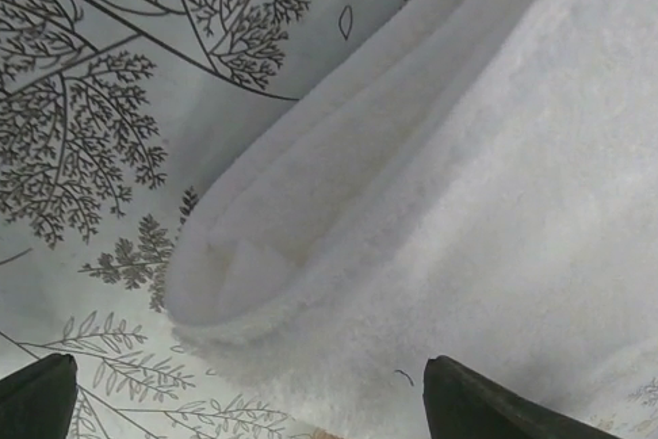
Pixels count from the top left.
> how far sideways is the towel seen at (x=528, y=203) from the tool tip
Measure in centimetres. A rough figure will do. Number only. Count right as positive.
8
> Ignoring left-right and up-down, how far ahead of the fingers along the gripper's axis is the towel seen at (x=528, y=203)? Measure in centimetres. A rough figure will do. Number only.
5
